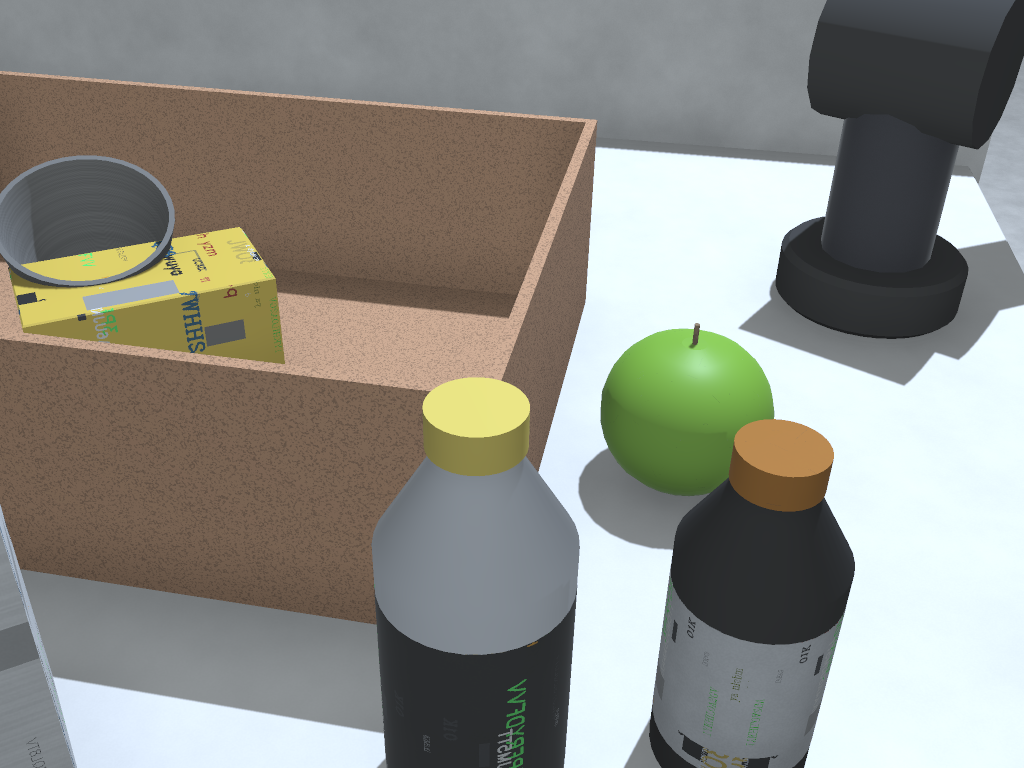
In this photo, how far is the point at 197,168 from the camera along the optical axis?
68.2 cm

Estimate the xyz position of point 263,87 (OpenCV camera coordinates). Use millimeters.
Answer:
(-225, -269, 972)

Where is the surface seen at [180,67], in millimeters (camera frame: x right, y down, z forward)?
(-302, -288, 975)

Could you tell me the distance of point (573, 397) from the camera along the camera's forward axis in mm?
594

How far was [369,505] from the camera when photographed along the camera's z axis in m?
0.412

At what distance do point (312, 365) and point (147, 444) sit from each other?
0.199 metres

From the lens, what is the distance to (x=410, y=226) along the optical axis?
26.61 inches

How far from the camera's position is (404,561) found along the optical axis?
0.305 m

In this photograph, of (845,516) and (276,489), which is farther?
(845,516)

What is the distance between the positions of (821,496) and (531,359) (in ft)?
0.544

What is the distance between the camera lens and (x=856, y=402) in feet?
1.955

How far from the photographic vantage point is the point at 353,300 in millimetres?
677

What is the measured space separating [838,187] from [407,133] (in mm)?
264

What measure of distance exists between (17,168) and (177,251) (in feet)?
0.672

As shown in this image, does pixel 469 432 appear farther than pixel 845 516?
No

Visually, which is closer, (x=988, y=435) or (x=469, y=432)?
(x=469, y=432)

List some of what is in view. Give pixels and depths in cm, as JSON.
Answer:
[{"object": "bottle", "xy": [475, 593], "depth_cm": 29.8}]

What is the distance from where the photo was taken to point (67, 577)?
1.531 feet
